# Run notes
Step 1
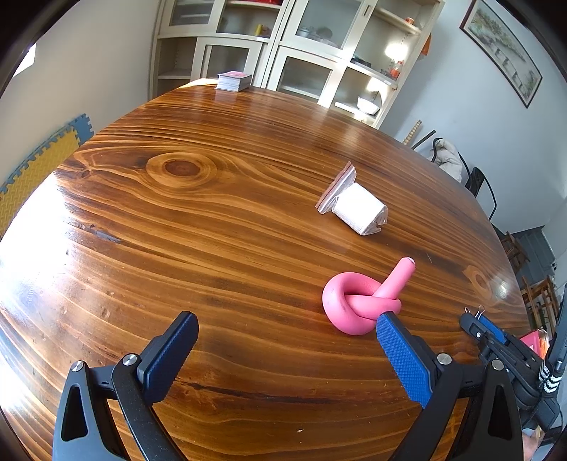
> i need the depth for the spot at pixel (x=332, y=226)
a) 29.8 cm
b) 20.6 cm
b) 20.6 cm
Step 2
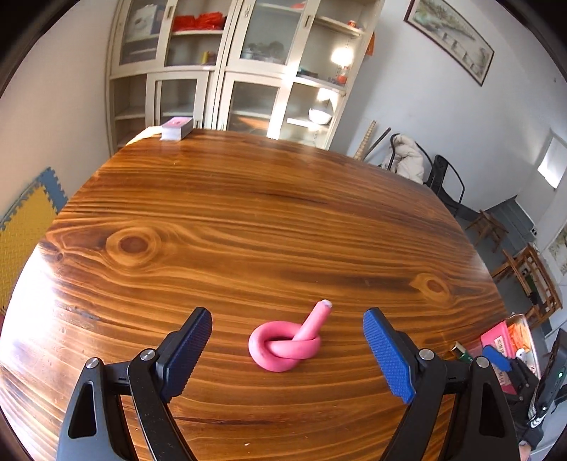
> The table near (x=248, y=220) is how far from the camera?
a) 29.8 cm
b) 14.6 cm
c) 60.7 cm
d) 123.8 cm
a) 29.8 cm
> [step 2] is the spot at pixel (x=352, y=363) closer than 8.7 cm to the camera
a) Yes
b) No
b) No
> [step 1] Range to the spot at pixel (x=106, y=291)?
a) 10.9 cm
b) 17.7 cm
a) 10.9 cm
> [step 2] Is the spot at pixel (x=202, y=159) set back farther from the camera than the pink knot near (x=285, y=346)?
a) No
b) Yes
b) Yes
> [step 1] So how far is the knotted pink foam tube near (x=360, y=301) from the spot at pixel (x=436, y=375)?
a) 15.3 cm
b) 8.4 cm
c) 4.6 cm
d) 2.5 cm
b) 8.4 cm
